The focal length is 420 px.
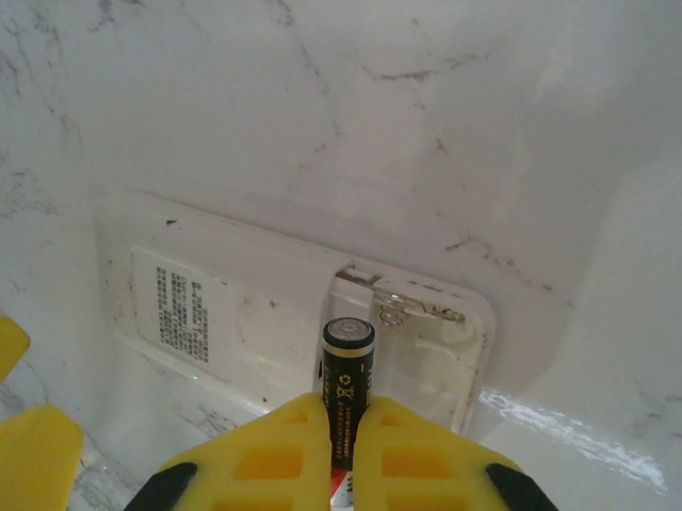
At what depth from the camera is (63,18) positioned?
0.141m

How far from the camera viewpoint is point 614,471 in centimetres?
9.3

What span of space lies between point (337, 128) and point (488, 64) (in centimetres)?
3.7

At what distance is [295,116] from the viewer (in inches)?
4.27

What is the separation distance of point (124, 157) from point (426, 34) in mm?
109

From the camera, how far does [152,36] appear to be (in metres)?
0.125

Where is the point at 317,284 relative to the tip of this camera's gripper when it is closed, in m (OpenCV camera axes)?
(-0.006, -0.030, 0.006)

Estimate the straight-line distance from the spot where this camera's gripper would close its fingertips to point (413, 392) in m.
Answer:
0.026

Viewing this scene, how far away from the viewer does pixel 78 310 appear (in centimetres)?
18.4

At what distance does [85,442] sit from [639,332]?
24.6 cm

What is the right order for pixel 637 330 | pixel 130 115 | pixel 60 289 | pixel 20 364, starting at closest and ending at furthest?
pixel 637 330
pixel 130 115
pixel 60 289
pixel 20 364

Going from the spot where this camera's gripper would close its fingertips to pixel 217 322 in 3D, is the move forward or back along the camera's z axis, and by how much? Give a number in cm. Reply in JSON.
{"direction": "forward", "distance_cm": 2.3}

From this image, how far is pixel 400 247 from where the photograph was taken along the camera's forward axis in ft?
0.340

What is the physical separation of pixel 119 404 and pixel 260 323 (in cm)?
12.1

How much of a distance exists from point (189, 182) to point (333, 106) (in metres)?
0.056

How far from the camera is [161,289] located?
12.3cm

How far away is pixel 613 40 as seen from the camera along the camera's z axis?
74mm

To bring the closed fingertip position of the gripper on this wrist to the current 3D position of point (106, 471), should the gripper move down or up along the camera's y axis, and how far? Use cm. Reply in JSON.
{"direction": "down", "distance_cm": 7.1}

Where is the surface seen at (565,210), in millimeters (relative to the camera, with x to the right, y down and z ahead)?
(46, -10, 85)

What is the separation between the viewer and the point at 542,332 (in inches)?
3.64

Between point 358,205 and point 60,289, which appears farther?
point 60,289

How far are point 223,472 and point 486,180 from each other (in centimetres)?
7.5

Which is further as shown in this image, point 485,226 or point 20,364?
point 20,364

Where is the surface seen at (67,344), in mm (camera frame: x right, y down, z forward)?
(-129, 40, 196)

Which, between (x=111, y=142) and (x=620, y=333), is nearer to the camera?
(x=620, y=333)

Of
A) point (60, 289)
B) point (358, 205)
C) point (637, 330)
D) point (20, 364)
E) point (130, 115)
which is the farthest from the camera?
point (20, 364)

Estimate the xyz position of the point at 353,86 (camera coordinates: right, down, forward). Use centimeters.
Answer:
(0.3, -4.1, 9.9)
